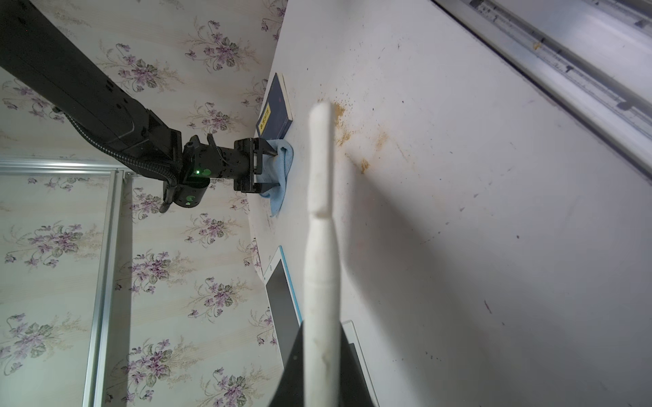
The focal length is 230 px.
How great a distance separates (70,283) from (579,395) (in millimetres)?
902

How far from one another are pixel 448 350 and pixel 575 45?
0.241m

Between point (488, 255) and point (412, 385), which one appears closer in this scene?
point (488, 255)

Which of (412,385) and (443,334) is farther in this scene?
(412,385)

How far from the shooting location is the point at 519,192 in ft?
0.556

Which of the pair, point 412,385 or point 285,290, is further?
point 285,290

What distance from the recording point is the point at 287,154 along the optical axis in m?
0.500

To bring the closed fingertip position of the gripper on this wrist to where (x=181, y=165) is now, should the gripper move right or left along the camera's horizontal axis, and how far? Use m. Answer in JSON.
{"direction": "left", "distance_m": 0.228}

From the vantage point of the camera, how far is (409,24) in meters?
0.245

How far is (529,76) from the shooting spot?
16.4 centimetres

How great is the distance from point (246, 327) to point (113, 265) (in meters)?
0.382

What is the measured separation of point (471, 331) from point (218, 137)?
85.2 cm

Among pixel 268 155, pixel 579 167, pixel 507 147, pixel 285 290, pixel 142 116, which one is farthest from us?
pixel 285 290

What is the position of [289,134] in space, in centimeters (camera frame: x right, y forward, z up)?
(-7.4, 51.1, 13.9)

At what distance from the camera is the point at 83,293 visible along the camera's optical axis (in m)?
0.565

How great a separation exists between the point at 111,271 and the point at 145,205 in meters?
0.231

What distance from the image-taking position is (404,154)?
255 mm

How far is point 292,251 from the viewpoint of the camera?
1.700ft

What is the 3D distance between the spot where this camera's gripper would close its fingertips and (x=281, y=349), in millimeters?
592

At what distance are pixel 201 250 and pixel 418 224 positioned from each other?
2.378 ft

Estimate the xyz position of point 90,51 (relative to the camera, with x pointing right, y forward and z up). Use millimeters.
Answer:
(-531, 524, 322)

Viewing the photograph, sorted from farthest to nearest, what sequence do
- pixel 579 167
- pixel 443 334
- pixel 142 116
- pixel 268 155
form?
pixel 268 155 → pixel 142 116 → pixel 443 334 → pixel 579 167

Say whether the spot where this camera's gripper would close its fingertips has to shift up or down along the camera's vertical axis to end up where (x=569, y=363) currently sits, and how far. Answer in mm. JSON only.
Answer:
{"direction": "down", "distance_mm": 50}

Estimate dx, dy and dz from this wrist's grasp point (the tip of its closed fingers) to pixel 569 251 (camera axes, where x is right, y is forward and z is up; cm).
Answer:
(16.1, 5.3, 1.9)

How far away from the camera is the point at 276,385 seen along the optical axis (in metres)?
0.623

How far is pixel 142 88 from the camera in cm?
61.5

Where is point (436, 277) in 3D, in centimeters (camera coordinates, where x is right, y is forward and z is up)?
(11.3, 22.7, -7.1)
